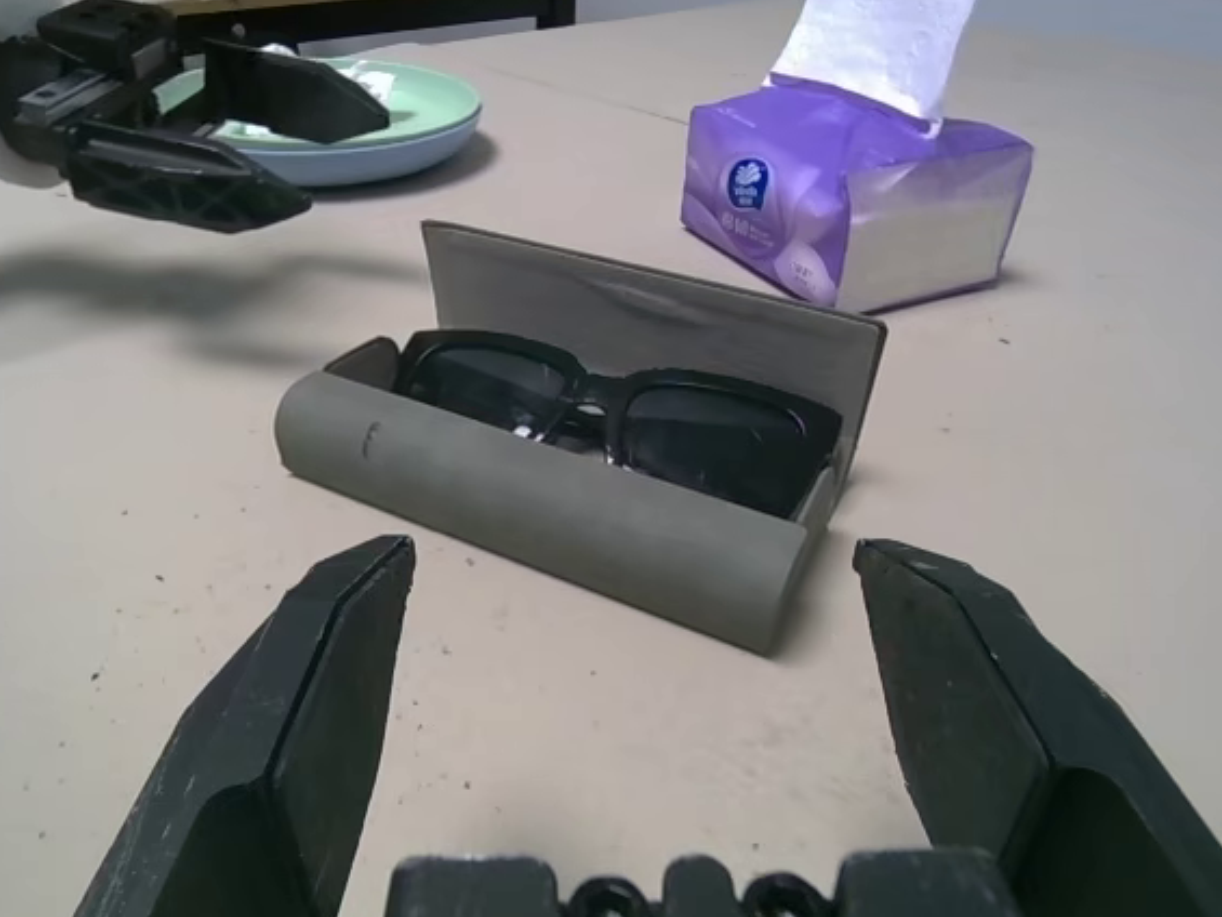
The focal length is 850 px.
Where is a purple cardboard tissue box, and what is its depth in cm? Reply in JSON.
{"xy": [868, 206], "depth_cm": 32.7}
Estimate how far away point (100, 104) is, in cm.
26.8
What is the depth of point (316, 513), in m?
0.237
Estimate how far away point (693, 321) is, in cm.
25.1
